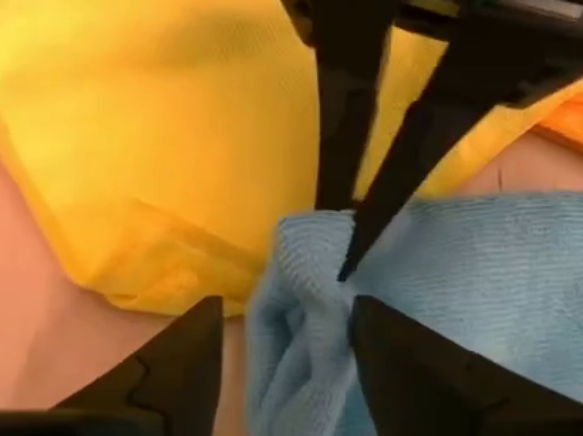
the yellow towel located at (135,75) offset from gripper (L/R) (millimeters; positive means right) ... -53
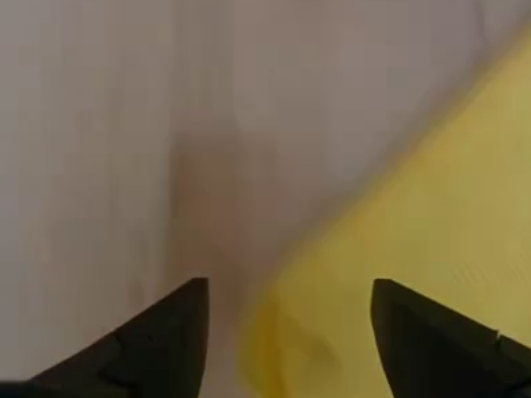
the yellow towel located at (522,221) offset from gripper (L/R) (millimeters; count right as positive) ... 70
